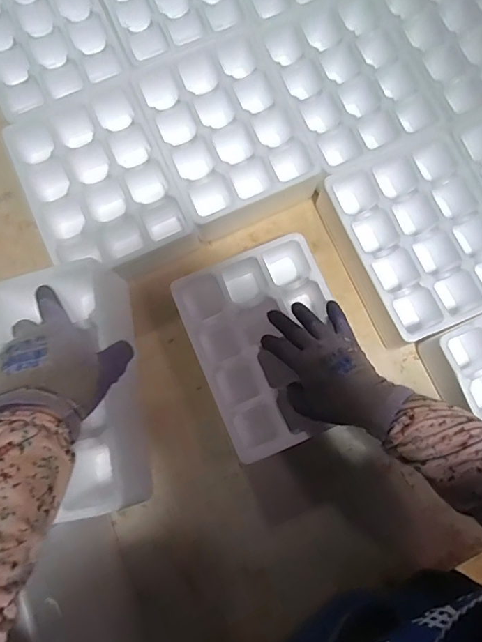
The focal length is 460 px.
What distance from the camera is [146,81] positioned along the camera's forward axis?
65.3 cm

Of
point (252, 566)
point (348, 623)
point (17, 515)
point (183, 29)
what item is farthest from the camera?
point (183, 29)

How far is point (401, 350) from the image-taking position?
0.646 meters

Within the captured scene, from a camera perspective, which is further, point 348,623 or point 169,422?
point 169,422

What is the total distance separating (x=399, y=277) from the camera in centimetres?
64.5

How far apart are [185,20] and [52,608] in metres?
0.746

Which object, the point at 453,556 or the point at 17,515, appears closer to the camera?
the point at 17,515

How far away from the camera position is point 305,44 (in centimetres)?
68.0

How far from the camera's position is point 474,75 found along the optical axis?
0.659 metres

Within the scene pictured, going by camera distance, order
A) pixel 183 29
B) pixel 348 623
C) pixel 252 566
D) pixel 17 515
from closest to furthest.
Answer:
pixel 17 515, pixel 348 623, pixel 252 566, pixel 183 29

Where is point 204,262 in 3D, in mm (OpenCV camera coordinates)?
(-53, -84, 660)

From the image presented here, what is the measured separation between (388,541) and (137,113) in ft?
2.202

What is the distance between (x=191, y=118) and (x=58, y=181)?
0.202 m

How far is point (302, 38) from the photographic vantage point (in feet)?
2.232

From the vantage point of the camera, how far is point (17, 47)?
0.672 meters

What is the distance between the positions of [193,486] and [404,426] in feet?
0.990

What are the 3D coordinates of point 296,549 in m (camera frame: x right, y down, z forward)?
(0.074, 0.302, 0.611)

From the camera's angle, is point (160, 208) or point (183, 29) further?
point (183, 29)

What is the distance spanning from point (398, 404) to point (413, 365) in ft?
0.680

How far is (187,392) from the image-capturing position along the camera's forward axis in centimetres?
62.9

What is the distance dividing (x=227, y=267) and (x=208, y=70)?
296mm

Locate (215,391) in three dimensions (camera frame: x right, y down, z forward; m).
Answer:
(-0.031, 0.087, 0.574)

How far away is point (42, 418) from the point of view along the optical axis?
1.029ft
